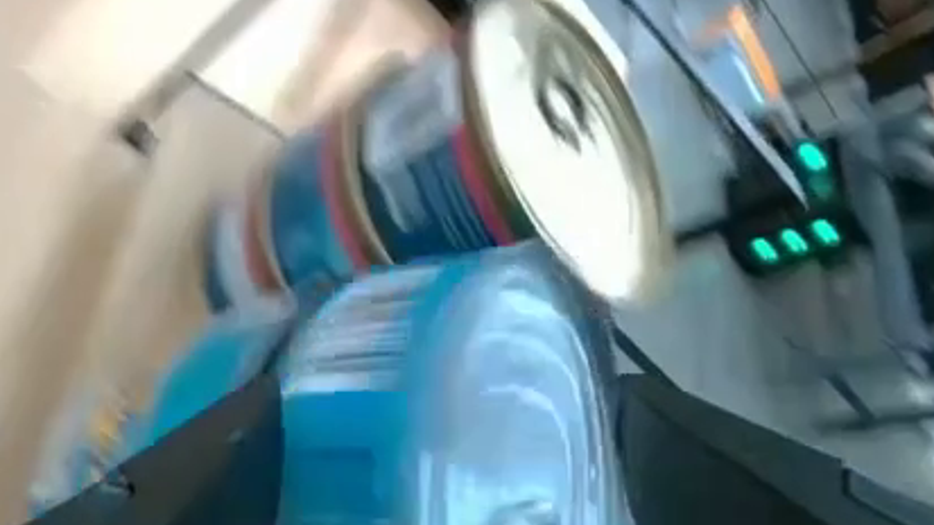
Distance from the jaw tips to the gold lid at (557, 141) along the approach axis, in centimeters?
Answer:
9.4 centimeters
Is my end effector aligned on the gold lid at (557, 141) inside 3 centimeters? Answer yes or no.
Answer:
No
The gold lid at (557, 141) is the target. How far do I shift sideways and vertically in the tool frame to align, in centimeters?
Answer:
Right: 3.9 centimeters and up: 2.6 centimeters
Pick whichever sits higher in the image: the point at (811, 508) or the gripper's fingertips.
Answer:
The gripper's fingertips
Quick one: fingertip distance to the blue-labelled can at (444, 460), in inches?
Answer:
0.3 inches
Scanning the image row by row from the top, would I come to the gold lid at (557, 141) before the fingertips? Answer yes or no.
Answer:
Yes
